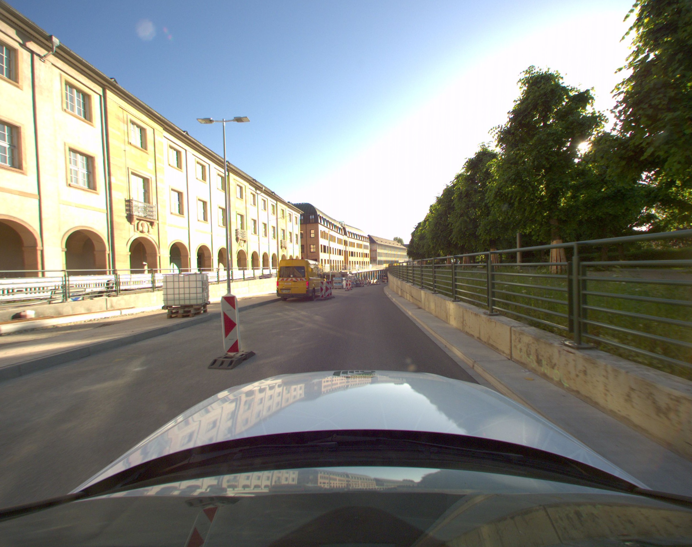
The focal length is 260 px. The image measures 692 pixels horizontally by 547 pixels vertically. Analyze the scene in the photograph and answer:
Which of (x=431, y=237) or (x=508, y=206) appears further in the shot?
(x=431, y=237)

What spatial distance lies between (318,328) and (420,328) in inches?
111

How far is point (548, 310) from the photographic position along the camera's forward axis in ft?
11.5

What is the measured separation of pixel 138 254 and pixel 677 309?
1131 inches

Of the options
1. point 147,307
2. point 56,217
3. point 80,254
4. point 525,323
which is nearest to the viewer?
point 525,323

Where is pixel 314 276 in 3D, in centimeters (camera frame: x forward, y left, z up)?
(1662, 231, -27)

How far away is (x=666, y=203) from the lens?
1401 cm

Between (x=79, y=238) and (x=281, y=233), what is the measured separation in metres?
29.7

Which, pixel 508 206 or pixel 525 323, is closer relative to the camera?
pixel 525 323

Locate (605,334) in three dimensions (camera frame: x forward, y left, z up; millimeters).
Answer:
(3170, -3120, -759)

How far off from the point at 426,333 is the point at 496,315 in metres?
2.01

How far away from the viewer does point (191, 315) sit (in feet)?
28.2

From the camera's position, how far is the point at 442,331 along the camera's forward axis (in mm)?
6172

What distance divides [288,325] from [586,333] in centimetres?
660

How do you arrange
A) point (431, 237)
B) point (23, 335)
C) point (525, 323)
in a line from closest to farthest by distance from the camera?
point (525, 323) < point (23, 335) < point (431, 237)

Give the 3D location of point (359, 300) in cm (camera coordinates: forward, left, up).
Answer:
(1527, -52, -168)

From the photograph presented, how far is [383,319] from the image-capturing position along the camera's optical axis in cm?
862

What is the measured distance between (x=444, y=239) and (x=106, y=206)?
88.3ft

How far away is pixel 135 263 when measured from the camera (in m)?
21.4

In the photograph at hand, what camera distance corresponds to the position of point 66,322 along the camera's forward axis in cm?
915

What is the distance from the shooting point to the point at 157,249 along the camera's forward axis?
2006 centimetres

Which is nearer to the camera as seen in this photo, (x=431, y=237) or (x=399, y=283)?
(x=399, y=283)

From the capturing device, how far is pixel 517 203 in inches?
512
